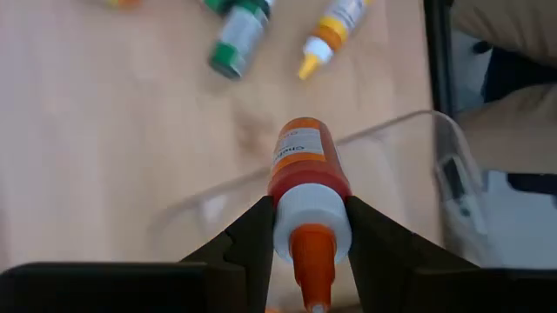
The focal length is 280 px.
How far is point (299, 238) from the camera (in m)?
0.088
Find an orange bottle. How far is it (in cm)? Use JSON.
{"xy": [308, 185], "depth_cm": 10.0}
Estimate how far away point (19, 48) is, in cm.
27.7
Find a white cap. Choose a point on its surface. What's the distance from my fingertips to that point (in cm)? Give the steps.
Where the fingertips would meet: pixel (307, 208), depth ≈ 11.0 cm
White cap: pixel (316, 47), depth ≈ 28.6 cm
Ahead = object depth − fingertip depth = 28.6 − 11.0 = 17.6 cm
Right of the fingertips ≈ 2.6 cm
Down from the fingertips ≈ -13.3 cm
Total distance = √(ahead² + right² + down²) = √(17.6² + 2.6² + (-13.3)²) = 22.2 cm
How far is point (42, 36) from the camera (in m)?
0.279
